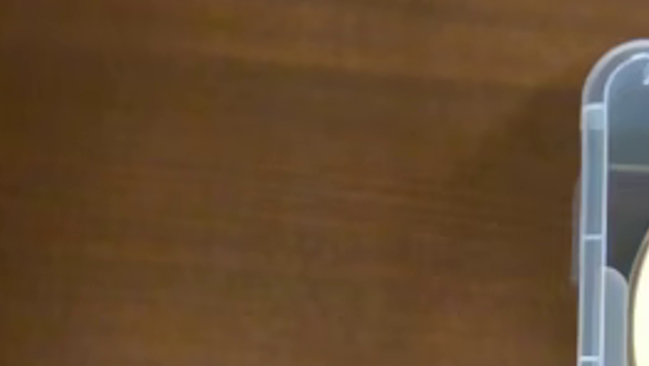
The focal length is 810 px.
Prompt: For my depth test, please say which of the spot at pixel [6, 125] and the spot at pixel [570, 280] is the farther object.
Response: the spot at pixel [6, 125]

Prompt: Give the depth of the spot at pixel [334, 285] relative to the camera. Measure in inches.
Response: approximately 18.6 inches

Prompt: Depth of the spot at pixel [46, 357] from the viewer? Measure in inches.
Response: approximately 19.1 inches

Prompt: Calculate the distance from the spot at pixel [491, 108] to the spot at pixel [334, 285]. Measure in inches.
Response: approximately 5.6 inches

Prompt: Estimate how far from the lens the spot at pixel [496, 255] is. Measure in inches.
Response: approximately 18.2 inches

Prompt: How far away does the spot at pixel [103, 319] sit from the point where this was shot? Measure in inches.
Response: approximately 19.2 inches

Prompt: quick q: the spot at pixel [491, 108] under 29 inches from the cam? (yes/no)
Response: yes

